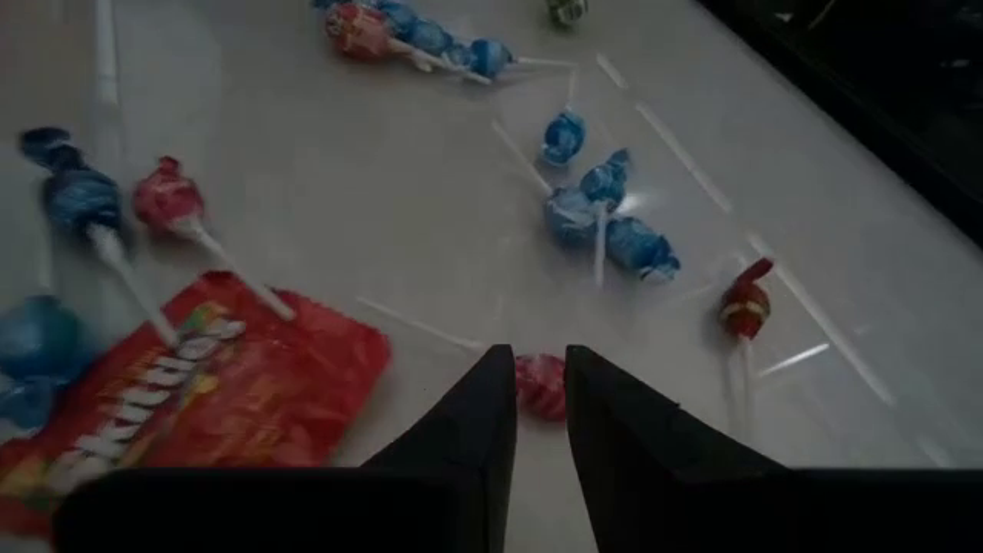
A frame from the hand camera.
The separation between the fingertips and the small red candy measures 5.0 centimetres.
